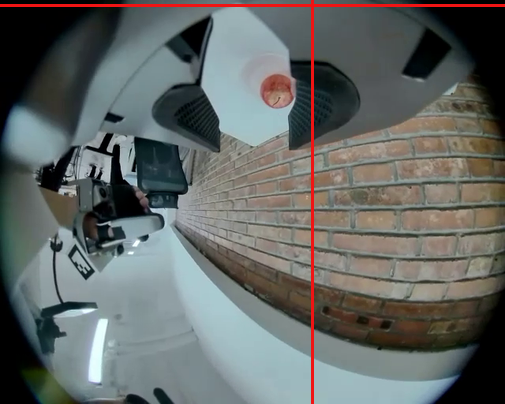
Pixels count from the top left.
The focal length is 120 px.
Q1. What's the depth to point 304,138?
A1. 71 mm

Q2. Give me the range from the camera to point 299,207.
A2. 371 mm

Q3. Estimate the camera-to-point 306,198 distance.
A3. 354 mm

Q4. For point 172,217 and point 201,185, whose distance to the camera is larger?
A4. Point 172,217

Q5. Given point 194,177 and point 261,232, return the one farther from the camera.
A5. Point 194,177

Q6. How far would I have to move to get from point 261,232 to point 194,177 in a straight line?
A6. 1153 mm

